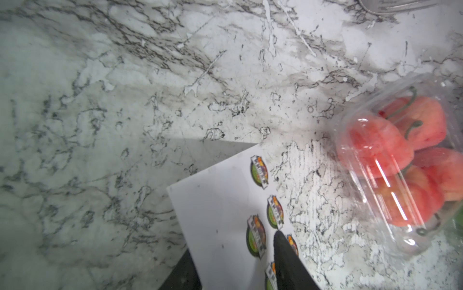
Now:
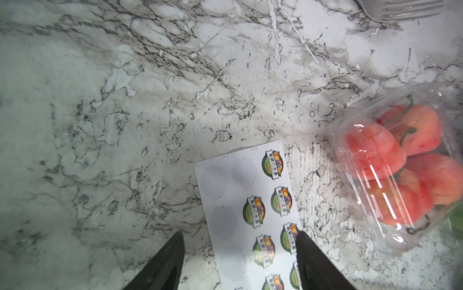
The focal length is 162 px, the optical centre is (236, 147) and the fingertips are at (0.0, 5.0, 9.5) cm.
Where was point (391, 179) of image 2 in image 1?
[399, 176]
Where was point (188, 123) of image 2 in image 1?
[175, 120]
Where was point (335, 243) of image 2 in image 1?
[338, 248]
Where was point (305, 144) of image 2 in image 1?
[304, 142]
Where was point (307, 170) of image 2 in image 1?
[306, 170]
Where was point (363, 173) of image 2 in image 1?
[369, 171]
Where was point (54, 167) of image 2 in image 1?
[15, 174]
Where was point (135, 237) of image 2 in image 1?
[115, 253]
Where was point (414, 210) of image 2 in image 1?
[424, 209]
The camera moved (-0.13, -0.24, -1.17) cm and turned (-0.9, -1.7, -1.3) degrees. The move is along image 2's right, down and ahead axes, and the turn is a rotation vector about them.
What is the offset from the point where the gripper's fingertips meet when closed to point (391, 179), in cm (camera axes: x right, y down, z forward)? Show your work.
In image 1: (399, 176)
Lens distortion: small
Without the rotation = (399, 176) rotated by (0.9, 1.7, 1.3) degrees = (408, 178)
Parallax in x = 408 - 391 = 17 px
Pixels from centre = 408 - 236 = 172 px
Depth = (focal length * move right - pixels from centre * move ahead) / parallax = (162 * (-0.13) - 172 * (-1.17)) / 17 = (-21.06 - (-201.24)) / 17 = 180.18 / 17 = 10.6 cm
Right of the camera: about 10.2 cm
Down from the camera: about 1.9 cm
Offset = (right, down, depth) - fingertips = (10.2, 1.9, 10.6) - (0.0, 5.0, 9.5) = (10.2, -3.1, 1.1) cm
If I closed now, would that point be between the fingertips? no
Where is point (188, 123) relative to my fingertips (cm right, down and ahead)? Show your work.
In image 1: (175, 120)
Lens distortion: small
Without the rotation = (175, 120) rotated by (0.9, 1.7, 1.3) degrees = (181, 116)
Parallax in x = 181 - 188 = -7 px, too small to triangulate
Depth: about 12.1 cm
Right of the camera = (x - centre x) * depth / focal length = (188 - 236) * 12.1 / 162 = -3.6 cm
Down from the camera = (y - centre y) * depth / focal length = (123 - 147) * 12.1 / 162 = -1.8 cm
Offset = (right, down, depth) - fingertips = (-3.6, -1.8, 12.1) - (0.0, 5.0, 9.5) = (-3.6, -6.8, 2.6) cm
If I closed now, would that point be between the fingertips? no
